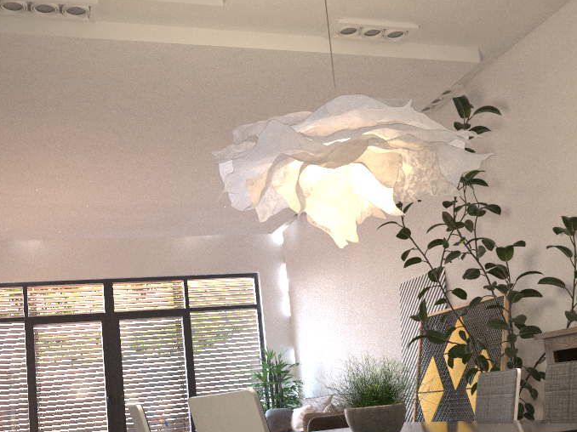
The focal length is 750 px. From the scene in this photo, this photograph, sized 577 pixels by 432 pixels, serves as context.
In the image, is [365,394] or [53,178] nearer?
[365,394]

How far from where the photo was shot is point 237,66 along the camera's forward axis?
586cm

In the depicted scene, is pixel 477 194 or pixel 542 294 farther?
pixel 477 194

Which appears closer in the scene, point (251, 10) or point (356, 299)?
point (251, 10)

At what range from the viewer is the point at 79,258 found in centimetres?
1083

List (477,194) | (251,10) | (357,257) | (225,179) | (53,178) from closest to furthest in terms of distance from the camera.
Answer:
(225,179), (251,10), (477,194), (53,178), (357,257)

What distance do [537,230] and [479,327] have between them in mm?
1062

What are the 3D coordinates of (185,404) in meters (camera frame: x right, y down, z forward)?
(-1.51, 2.77, 10.91)

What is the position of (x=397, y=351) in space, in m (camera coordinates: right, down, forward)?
(1.21, 1.50, 8.22)

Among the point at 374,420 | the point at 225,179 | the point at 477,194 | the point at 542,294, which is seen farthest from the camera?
the point at 477,194

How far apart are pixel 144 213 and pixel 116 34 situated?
14.9 ft

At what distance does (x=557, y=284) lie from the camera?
5.29m

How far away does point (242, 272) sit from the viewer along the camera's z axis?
11571 mm

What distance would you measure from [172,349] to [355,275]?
335cm

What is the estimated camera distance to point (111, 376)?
10.6 metres

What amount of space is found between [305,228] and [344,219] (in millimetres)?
8073

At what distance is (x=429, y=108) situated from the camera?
24.3 feet

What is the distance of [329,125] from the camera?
2876 mm

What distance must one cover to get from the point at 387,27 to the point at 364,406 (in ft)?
11.9

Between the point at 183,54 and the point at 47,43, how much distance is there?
3.07 ft

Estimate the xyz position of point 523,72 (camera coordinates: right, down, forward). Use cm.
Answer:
(189, -114, 617)

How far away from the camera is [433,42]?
6.08 meters

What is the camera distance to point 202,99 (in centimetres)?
640
